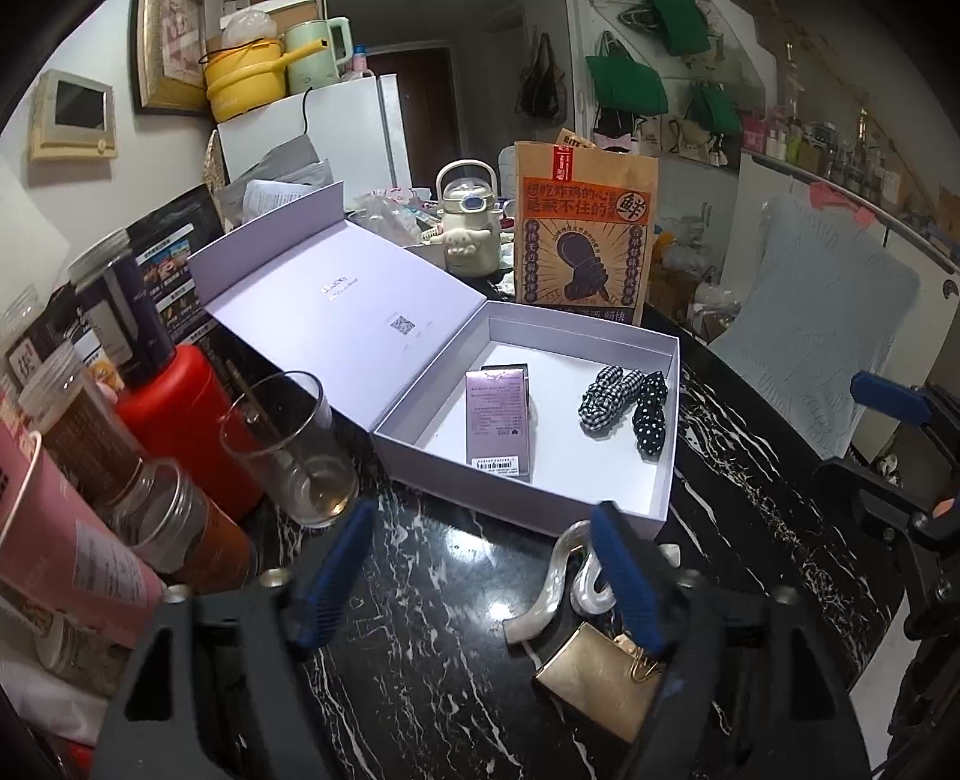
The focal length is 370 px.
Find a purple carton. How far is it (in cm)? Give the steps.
Pixel: (497, 420)
Endpoints: (465, 422), (529, 422)
Size in the image = 529 − 465 = 64 px
Physical size ≈ 5.3 cm
Depth = focal length × physical size ÷ size in the image = 370 × 5.3 ÷ 64 = 30.6 cm
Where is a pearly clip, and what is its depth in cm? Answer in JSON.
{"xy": [552, 593], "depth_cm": 20.2}
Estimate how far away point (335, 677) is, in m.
0.190
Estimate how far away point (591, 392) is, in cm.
33.6
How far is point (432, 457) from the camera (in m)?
0.261
